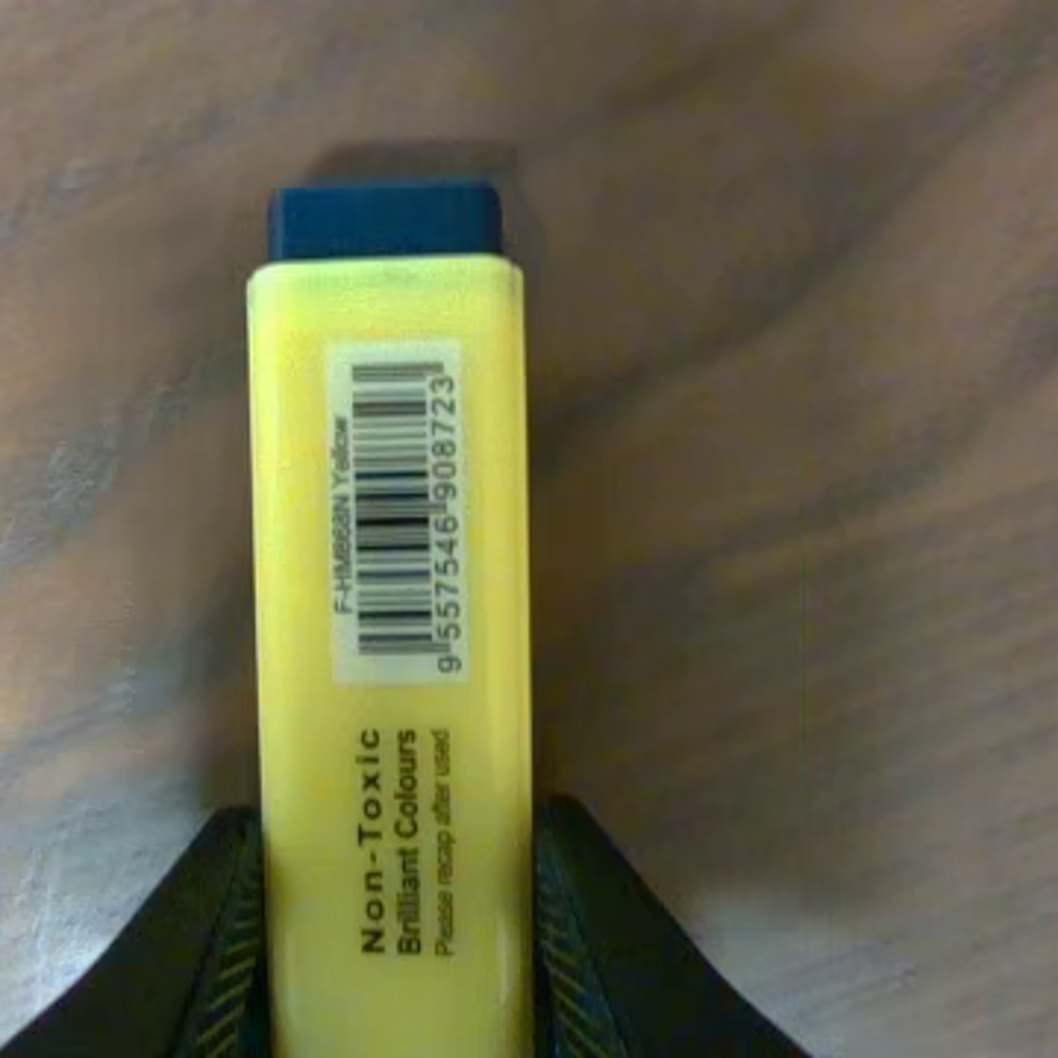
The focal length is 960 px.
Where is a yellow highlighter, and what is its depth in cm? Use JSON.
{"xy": [386, 383], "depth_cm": 7.8}
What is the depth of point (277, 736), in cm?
7.9
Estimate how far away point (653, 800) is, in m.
0.096
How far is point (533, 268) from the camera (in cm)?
9.6
